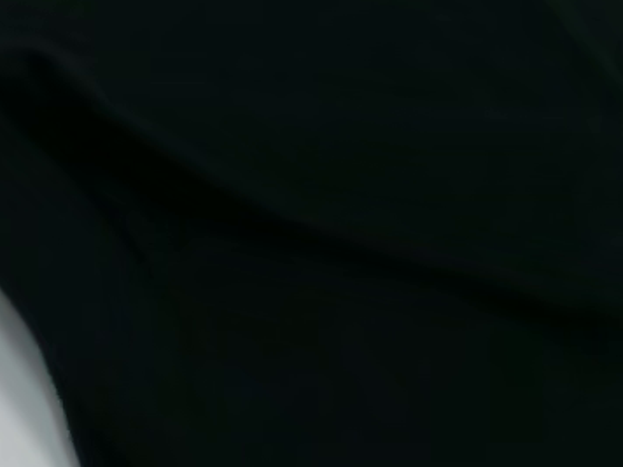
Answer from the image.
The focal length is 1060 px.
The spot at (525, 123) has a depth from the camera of 38.1 cm.
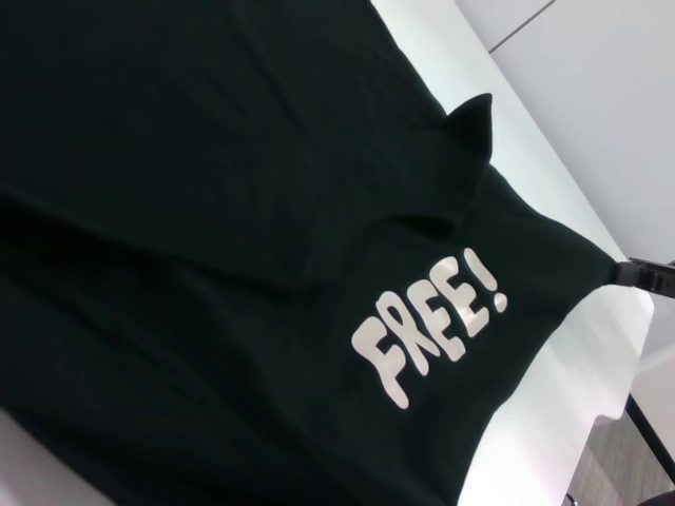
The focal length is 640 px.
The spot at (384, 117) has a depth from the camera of 49.7 cm.
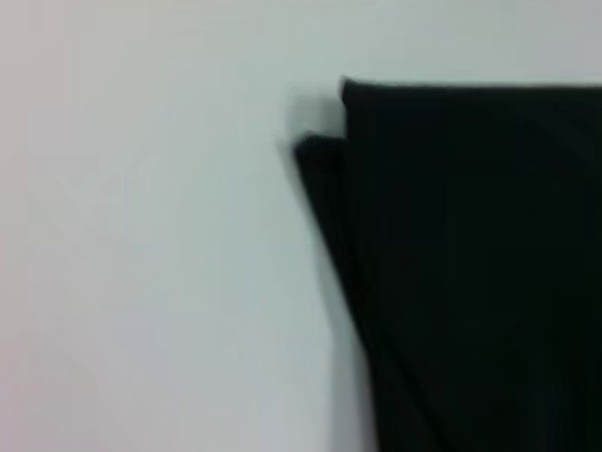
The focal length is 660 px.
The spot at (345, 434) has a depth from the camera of 23.1 cm.
